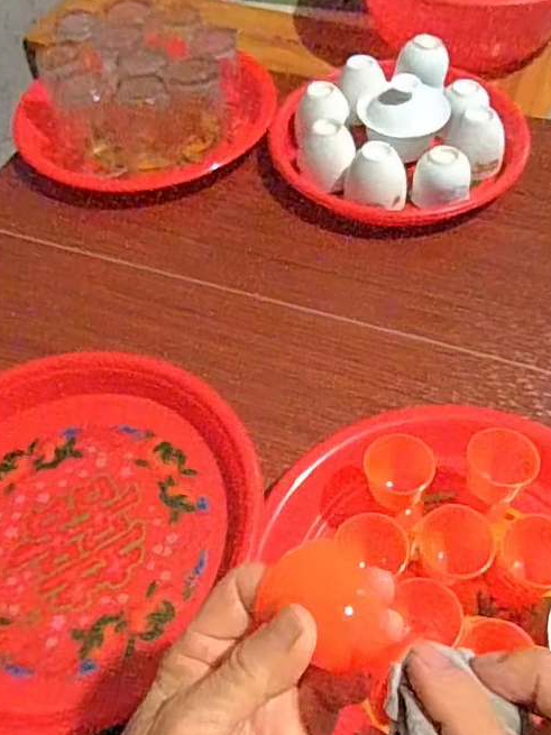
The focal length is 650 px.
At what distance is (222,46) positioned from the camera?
0.644 metres

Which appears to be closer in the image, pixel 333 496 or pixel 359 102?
pixel 333 496

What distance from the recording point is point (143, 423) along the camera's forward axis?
47.5 cm

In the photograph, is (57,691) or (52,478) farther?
(52,478)

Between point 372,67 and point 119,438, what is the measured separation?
42.9 centimetres

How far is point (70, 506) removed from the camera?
44.7cm

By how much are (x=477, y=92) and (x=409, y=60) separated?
73 mm

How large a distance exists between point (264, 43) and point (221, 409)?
572 mm

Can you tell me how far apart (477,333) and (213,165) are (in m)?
0.314

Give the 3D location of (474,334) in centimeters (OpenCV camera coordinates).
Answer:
(15.6, -2.5, 50.4)

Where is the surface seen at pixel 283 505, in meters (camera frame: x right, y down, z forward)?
(0.005, 0.089, 0.414)

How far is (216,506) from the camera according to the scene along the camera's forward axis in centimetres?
43.4

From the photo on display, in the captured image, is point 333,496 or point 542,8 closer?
point 333,496

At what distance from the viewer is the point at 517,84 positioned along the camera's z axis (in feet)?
2.516

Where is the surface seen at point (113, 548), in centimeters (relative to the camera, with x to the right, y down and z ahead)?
(-10.6, 11.9, 42.6)

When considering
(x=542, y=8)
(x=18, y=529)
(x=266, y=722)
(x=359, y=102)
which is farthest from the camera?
(x=542, y=8)

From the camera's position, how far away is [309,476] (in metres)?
0.422

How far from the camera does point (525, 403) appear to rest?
18.54 inches

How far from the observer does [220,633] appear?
0.786 ft

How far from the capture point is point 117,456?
465mm

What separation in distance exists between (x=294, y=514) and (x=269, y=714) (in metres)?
0.181

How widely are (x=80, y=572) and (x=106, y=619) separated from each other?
0.124 ft

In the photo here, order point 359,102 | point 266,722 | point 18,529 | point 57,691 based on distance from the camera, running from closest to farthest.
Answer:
1. point 266,722
2. point 57,691
3. point 18,529
4. point 359,102
